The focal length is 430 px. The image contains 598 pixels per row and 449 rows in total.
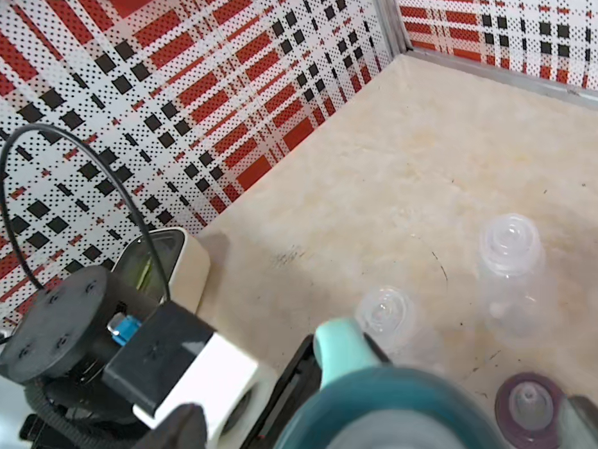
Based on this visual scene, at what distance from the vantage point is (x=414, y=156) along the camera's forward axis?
0.671 meters

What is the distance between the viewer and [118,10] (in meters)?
0.632

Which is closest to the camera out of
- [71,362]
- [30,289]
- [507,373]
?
[71,362]

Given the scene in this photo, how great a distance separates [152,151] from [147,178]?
0.144ft

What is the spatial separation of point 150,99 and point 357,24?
0.423m

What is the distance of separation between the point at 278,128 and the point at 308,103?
3.21 inches

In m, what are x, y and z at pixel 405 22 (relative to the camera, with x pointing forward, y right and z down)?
(0.863, 0.228, -0.401)

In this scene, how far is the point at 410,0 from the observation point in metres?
0.806

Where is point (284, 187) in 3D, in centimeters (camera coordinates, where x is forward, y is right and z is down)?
(75.5, -1.7, -6.1)

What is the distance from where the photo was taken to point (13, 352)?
245mm

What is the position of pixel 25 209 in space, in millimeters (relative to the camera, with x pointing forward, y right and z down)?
(680, -369, -24)

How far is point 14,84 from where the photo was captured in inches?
24.06

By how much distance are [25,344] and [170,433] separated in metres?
0.181

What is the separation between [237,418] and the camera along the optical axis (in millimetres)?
159

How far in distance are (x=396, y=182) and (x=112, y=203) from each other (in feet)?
1.467

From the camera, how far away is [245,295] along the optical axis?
64.7cm

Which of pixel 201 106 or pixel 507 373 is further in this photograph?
pixel 201 106

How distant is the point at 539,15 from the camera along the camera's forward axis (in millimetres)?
611

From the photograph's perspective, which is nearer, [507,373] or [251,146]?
[507,373]

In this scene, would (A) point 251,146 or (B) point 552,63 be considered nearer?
(B) point 552,63

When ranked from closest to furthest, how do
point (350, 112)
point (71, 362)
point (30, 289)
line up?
point (71, 362) < point (30, 289) < point (350, 112)

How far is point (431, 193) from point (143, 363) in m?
0.518

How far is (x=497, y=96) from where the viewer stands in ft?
2.204
